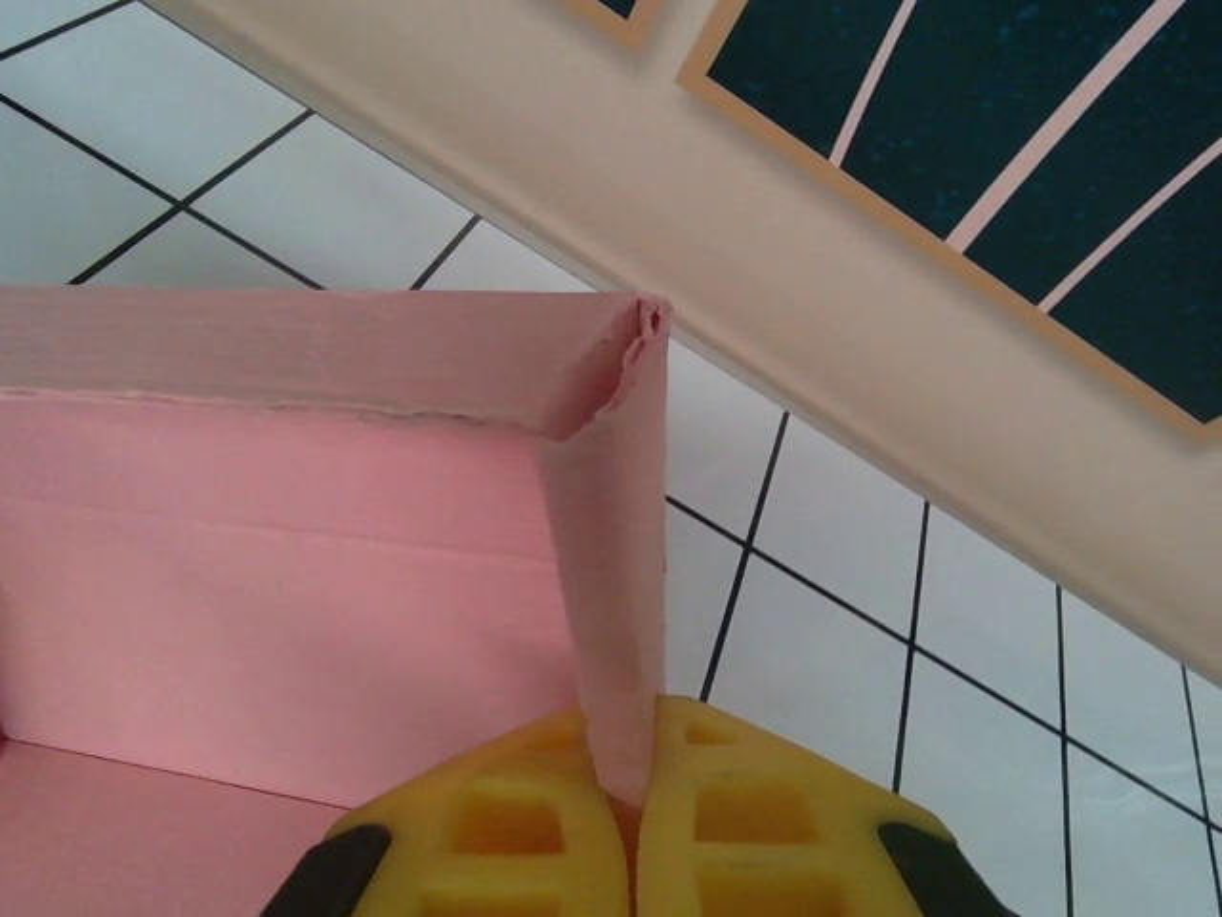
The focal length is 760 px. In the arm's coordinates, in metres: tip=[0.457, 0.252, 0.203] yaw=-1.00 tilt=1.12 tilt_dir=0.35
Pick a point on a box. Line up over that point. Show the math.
Box: pixel (287, 574)
Going straight down, the gripper lands at: (380, 896)
Error right in the image ≈ -0.045 m
Error up in the image ≈ 0.039 m
Image right, in the arm's axes = (cos(yaw), sin(yaw)) = (cos(-1.00), sin(-1.00)) = (0.540, -0.841)
Image up, in the arm's axes = (-sin(yaw), cos(yaw)) = (0.841, 0.540)
Move = error right * image right + error up * image up = -0.045 * (0.540, -0.841) + 0.039 * (0.841, 0.540) = (0.008, 0.059) m
Goal = tip + move = (0.457, 0.252) + (0.008, 0.059) = (0.465, 0.311) m
Length of the move = sqrt(0.008^2 + 0.059^2) = 0.060 m
Lined up to begin with (within 0.02 m)? 0.060 >= 0.02, so no
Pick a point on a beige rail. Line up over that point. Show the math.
Beige rail: pixel (860, 344)
Going straight down, the gripper lands at: (380, 896)
Error right in the image ≈ 0.208 m
Error up in the image ≈ 0.268 m
Image right, in the arm's axes = (cos(yaw), sin(yaw)) = (cos(-1.00), sin(-1.00)) = (0.540, -0.841)
Image up, in the arm's axes = (-sin(yaw), cos(yaw)) = (0.841, 0.540)
Move = error right * image right + error up * image up = 0.208 * (0.540, -0.841) + 0.268 * (0.841, 0.540) = (0.338, -0.030) m
Goal = tip + move = (0.457, 0.252) + (0.338, -0.030) = (0.795, 0.222) m
Length of the move = sqrt(0.338^2 + (-0.030)^2) = 0.339 m
Lined up to begin with (within 0.02 m)? 0.339 >= 0.02, so no
